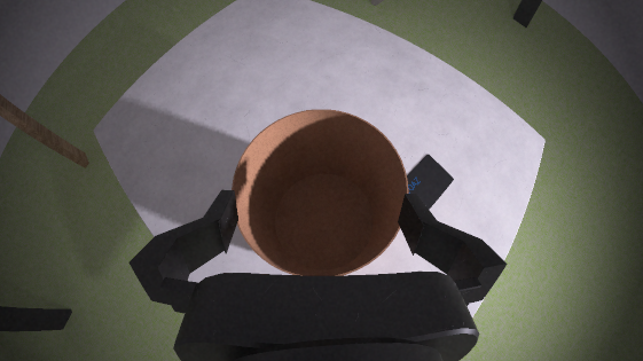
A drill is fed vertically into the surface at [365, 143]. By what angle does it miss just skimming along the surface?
1°.
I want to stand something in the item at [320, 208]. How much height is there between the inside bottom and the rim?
13.7 cm.
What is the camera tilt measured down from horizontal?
70°.
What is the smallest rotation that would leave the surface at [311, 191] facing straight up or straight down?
0°.
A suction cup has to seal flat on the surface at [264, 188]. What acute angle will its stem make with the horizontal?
1°.
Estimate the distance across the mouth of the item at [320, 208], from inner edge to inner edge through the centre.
12.9 cm.
